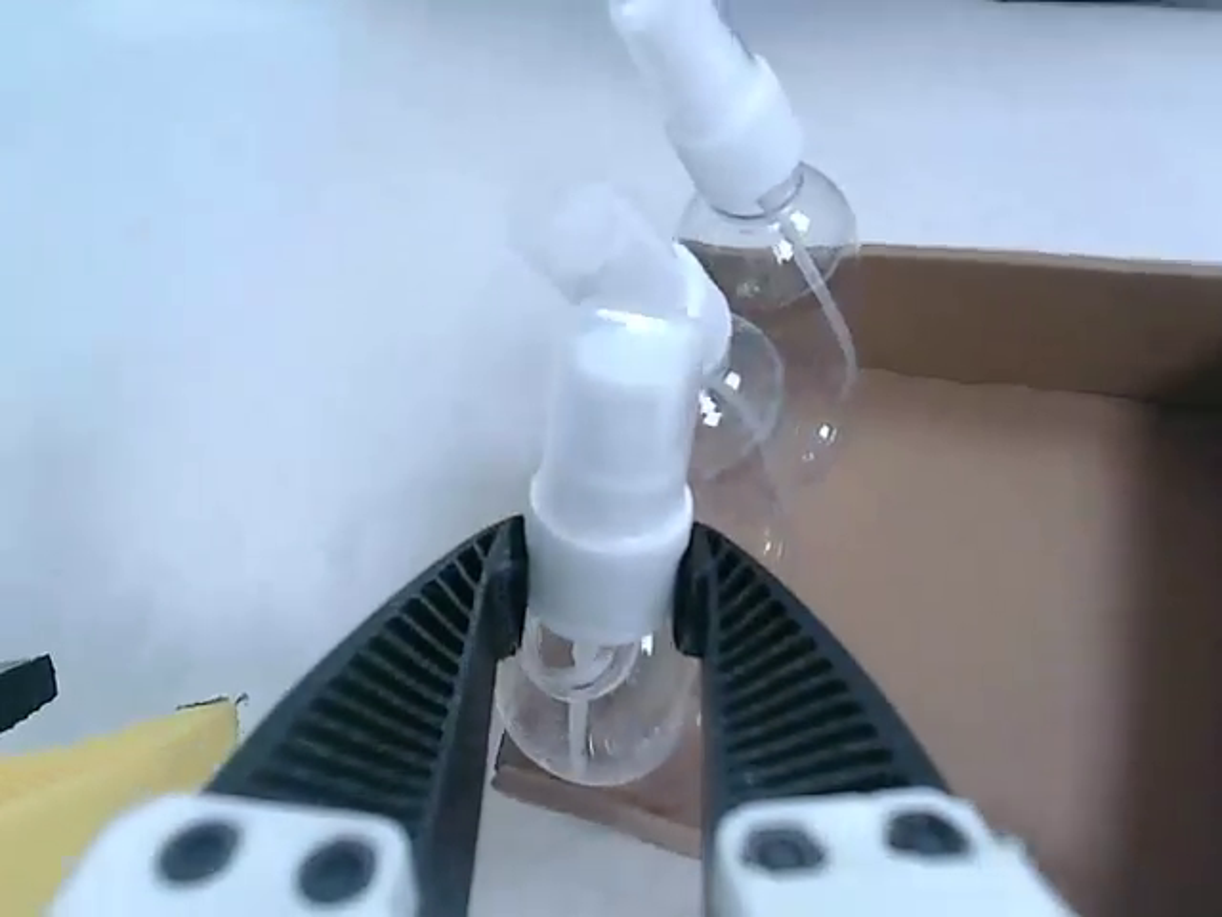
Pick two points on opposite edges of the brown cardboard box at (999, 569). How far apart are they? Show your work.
Actual size ≈ 13.8 cm
Opposite edges: (999, 255), (999, 826)
Size in the image = 826 - 255 = 571 px
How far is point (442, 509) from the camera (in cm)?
28.9
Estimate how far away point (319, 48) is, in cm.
45.5
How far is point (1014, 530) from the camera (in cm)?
24.1
